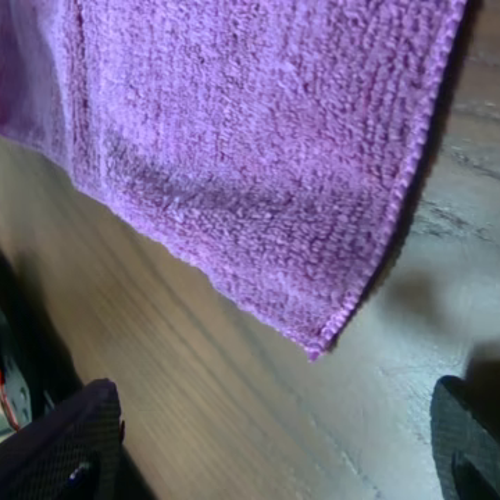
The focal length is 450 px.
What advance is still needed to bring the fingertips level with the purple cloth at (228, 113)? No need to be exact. 6 centimeters
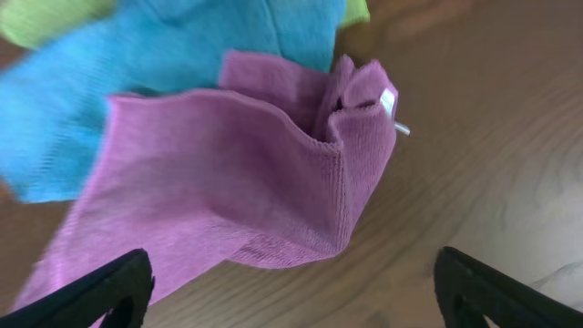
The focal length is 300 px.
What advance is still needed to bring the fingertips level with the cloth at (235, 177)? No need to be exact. 9 centimeters
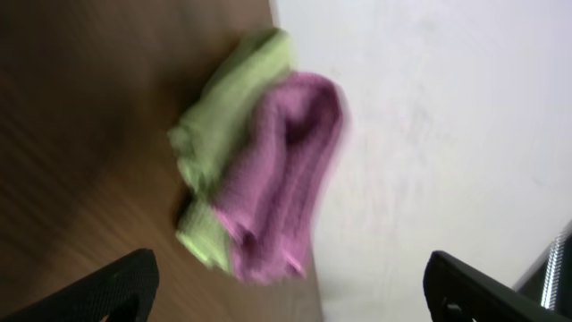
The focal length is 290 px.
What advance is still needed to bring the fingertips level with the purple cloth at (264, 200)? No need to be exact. 8 centimeters
